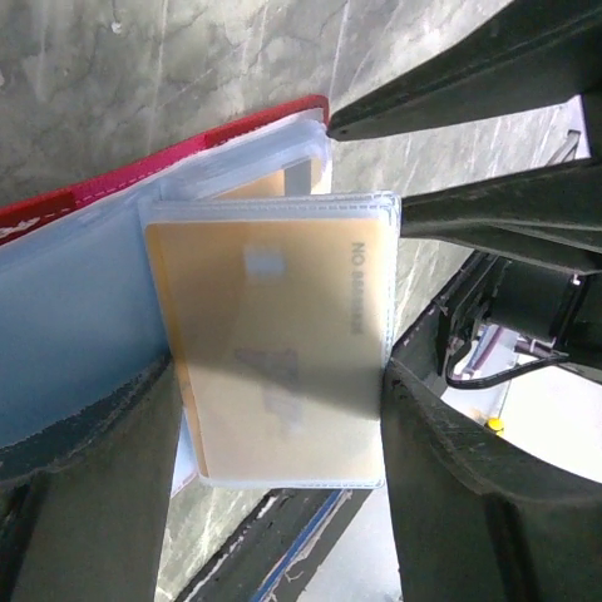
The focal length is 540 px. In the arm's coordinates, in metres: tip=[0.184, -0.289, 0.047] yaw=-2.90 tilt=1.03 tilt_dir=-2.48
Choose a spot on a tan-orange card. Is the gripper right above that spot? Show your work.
Tan-orange card: pixel (279, 340)
Where the gripper would land: (284, 367)
Offset right in the image ≈ -0.009 m
Offset up in the image ≈ 0.015 m
Image right, in the arm's axes = (cos(yaw), sin(yaw)) = (cos(-2.90), sin(-2.90)) = (-0.971, -0.239)
Image up, in the arm's axes = (-sin(yaw), cos(yaw)) = (0.239, -0.971)
Move = offset right * image right + offset up * image up = -0.009 * (-0.971, -0.239) + 0.015 * (0.239, -0.971) = (0.012, -0.012) m
Goal = tip + move = (0.184, -0.289) + (0.012, -0.012) = (0.196, -0.301) m
Distance to move = sqrt(0.012^2 + (-0.012)^2) = 0.017 m
Lined up (within 0.02 m)? 0.017 < 0.02, so yes
